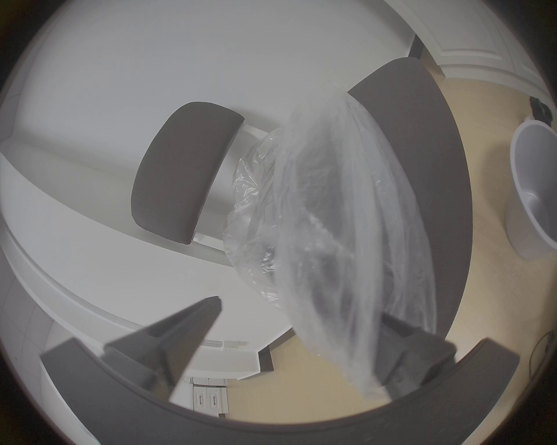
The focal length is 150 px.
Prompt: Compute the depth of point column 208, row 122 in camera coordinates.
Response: 32.8 cm.

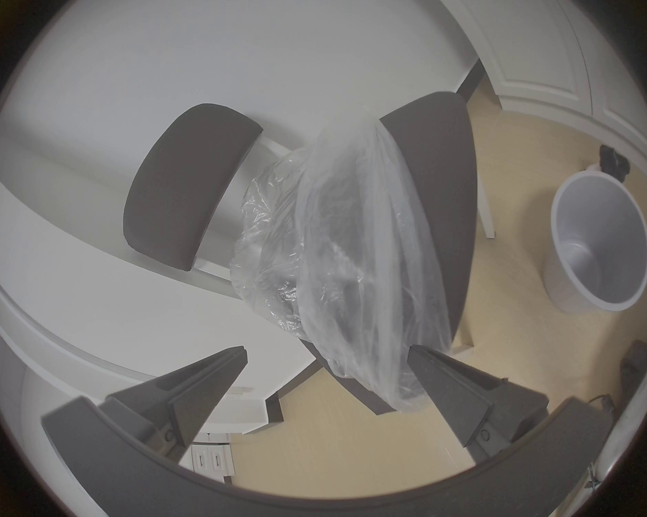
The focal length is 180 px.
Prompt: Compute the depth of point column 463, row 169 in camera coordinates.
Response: 12.1 cm.

